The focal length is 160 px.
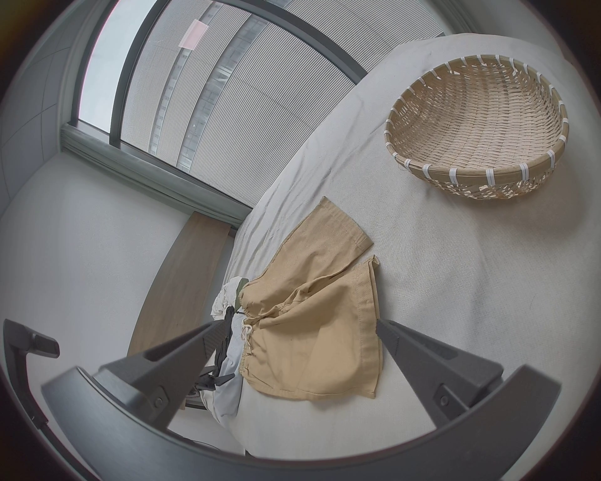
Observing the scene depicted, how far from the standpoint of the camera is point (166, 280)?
916mm

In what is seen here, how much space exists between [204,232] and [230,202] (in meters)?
0.358

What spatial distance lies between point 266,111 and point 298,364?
1.375 meters

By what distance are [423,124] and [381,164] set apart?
0.119 meters

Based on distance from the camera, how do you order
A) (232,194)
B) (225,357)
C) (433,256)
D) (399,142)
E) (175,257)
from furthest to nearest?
(232,194)
(175,257)
(225,357)
(399,142)
(433,256)

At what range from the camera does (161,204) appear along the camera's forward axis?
4.036 feet

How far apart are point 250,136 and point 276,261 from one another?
1.065 meters

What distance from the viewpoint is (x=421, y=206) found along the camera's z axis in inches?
7.98

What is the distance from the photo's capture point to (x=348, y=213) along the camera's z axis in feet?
1.117

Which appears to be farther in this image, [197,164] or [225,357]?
[197,164]

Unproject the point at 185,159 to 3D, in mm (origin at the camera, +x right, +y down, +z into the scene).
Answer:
(-1003, -715, 1155)

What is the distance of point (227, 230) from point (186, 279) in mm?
618

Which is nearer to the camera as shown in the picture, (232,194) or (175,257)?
(175,257)

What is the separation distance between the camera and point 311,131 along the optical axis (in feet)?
3.518

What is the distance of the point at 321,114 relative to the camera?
976 millimetres

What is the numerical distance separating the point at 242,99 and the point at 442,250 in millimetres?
1368

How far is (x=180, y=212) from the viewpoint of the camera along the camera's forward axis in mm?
1335

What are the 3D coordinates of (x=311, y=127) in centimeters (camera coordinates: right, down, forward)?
(8.7, -83.5, 104.2)

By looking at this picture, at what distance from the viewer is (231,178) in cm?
132.9

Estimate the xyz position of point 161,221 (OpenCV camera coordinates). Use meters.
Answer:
(-1.216, -0.173, 1.153)

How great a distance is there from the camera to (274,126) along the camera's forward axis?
104.0 cm

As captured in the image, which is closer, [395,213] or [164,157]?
[395,213]

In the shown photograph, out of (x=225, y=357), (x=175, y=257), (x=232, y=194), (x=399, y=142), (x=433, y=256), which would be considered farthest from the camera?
(x=232, y=194)
